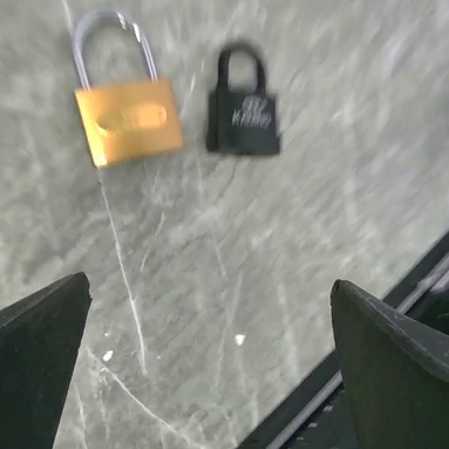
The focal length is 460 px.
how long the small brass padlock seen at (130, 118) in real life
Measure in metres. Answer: 0.105 m
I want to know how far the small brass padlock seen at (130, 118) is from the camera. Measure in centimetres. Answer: 31.2 cm
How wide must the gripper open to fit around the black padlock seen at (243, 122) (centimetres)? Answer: 5.2 cm
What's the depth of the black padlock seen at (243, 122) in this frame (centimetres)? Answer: 34.0 cm
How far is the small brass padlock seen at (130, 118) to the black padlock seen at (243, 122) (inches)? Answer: 3.2 in
